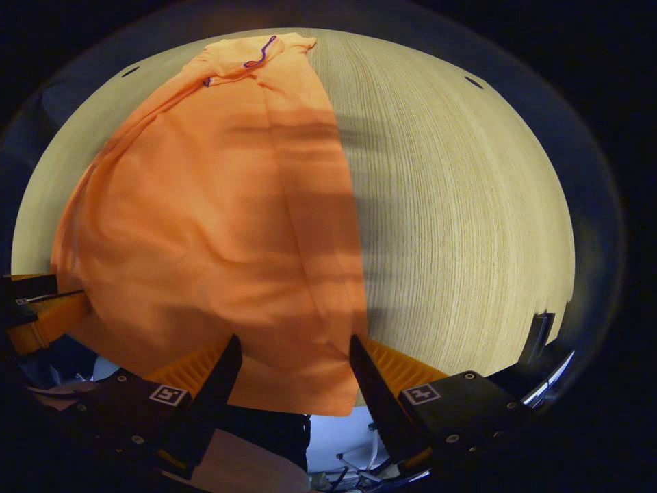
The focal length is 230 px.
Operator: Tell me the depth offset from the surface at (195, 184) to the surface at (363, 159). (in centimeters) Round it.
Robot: Roughly 3 cm.
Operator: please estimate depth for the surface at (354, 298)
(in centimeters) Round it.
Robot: 13 cm from the camera.
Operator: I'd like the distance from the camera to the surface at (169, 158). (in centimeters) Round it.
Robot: Roughly 12 cm from the viewpoint.
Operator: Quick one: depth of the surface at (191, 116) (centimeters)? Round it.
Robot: 13 cm from the camera.
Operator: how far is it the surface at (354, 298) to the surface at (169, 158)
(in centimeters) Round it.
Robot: Somewhere around 18 cm.
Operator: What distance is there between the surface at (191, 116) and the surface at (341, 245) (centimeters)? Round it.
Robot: I'd say 18 cm.
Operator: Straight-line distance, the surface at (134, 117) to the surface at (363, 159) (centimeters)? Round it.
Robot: I'd say 22 cm.
